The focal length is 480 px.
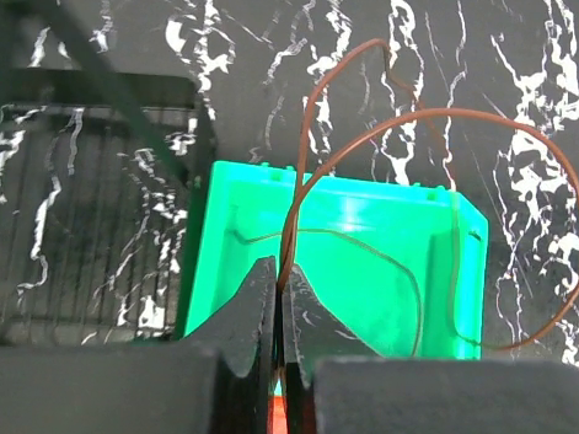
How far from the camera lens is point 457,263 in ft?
0.998

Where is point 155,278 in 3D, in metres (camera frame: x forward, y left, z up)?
(0.331, 0.092, -0.042)

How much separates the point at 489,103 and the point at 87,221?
31.1 cm

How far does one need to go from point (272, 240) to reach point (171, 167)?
10.6 centimetres

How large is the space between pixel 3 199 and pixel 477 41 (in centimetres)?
37.5

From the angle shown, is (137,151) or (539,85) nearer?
(137,151)

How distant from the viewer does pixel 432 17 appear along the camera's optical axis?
0.377 meters

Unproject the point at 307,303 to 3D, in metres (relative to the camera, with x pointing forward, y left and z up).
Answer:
(0.107, -0.004, -0.019)

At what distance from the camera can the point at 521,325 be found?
1.111 feet

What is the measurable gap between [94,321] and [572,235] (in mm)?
348

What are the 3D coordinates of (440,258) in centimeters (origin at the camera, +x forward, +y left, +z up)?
(32.7, -10.3, -2.9)

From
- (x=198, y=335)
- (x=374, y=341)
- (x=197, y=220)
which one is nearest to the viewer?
(x=198, y=335)

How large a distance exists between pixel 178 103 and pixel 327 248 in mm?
142

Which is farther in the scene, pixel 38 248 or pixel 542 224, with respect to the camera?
pixel 542 224

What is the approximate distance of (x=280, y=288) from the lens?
0.391ft

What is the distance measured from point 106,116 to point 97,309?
0.452 ft

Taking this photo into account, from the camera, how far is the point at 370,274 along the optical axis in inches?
13.27

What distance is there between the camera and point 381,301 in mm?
334

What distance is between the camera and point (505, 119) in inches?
14.22

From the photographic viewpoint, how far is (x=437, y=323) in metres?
0.316

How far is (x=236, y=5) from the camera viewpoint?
1.213 feet

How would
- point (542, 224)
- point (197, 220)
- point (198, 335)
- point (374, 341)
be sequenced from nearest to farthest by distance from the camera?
point (198, 335) < point (197, 220) < point (374, 341) < point (542, 224)

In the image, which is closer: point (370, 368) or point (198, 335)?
point (370, 368)
